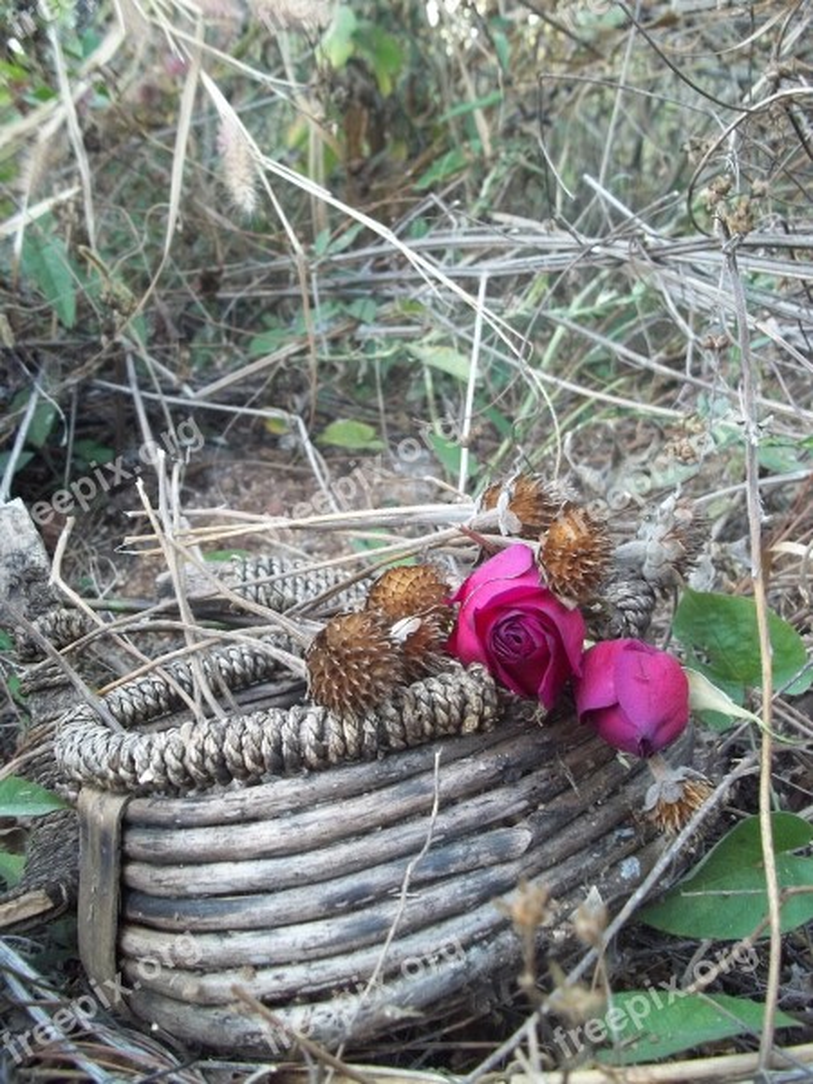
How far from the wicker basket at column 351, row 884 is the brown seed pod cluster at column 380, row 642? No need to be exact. They're about 77 millimeters apart.
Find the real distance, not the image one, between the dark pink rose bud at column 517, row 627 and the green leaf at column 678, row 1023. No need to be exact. Looks like 133 millimeters.
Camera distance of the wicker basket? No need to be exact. I'd estimate 529 millimeters.
